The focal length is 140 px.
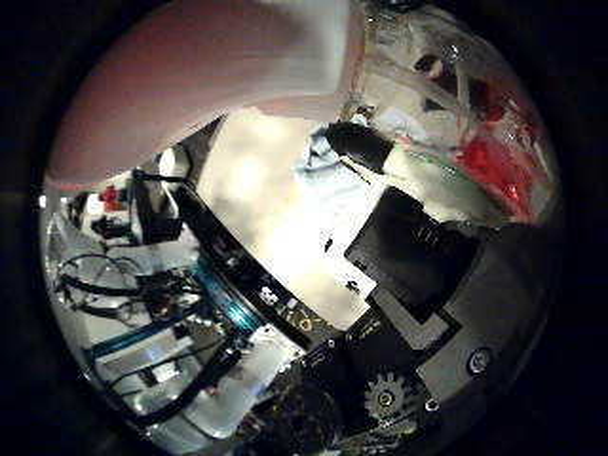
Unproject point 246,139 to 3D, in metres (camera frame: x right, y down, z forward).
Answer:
(-0.178, -0.263, 0.387)

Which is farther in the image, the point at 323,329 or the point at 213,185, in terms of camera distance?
the point at 323,329

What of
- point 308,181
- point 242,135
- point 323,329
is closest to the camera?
point 308,181

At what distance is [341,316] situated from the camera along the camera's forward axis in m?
0.319

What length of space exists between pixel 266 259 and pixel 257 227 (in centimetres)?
9.4

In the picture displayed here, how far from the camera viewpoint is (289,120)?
330 millimetres

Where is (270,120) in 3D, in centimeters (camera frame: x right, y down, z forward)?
(-9.4, -29.7, 35.0)

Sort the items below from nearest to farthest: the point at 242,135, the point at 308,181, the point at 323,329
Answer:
the point at 308,181 < the point at 242,135 < the point at 323,329

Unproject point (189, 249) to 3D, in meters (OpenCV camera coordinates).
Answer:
(-0.411, 0.091, 0.427)

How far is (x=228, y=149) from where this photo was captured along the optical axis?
0.417 metres

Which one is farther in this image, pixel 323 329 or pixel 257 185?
pixel 323 329

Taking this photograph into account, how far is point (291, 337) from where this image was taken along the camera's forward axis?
1.084 feet

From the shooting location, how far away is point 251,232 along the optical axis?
400 mm

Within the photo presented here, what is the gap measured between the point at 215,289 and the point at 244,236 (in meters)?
0.216

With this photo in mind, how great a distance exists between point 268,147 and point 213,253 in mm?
382

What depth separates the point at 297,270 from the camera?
0.354 metres

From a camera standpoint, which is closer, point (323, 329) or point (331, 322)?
point (331, 322)

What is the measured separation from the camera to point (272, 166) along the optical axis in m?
0.359

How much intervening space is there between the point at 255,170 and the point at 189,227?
34.4cm

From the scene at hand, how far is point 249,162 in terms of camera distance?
386 mm

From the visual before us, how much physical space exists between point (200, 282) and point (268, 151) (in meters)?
0.521

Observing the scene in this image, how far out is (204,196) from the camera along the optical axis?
0.481m

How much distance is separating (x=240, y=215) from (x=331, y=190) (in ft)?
0.909
